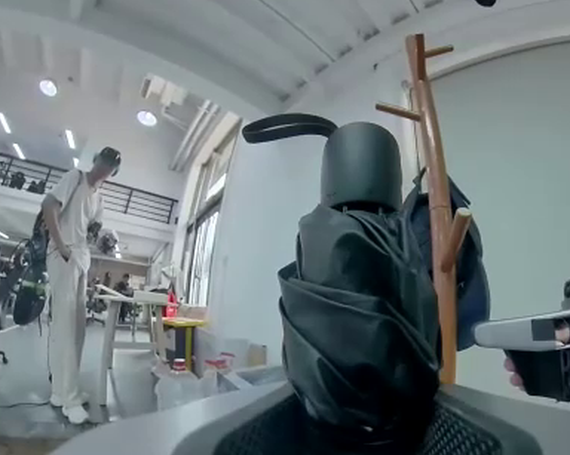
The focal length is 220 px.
Q1. I want the one farther from the camera, the surface at (552, 209) or the surface at (561, 341).
A1. The surface at (552, 209).

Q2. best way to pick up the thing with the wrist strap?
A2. Grip it around the middle, keeping the strap clear.

Q3. How far from the camera would you say the folded black umbrella at (361, 343) is? Roughly is fine.
A3. 7 centimetres.

Q4. I wonder if the wooden coat stand at (435, 267) is further away from the camera than the surface at (207, 110). Reply YES or NO.
A4. NO.

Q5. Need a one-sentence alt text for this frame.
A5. A wrist-camera view of a bright workshop, with a dark wrapped item up close and a person in light clothes standing at left.

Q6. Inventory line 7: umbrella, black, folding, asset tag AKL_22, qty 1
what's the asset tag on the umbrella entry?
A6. AKL_22

Q7. Is the separation between the surface at (241, 239) and the camera under 450 centimetres? Reply YES or NO.
A7. YES.

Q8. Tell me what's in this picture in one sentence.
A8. A folded black umbrella stands upright in the foreground, with a wooden coat stand behind it, a person standing to the left and part of a hand-held device at the right edge.

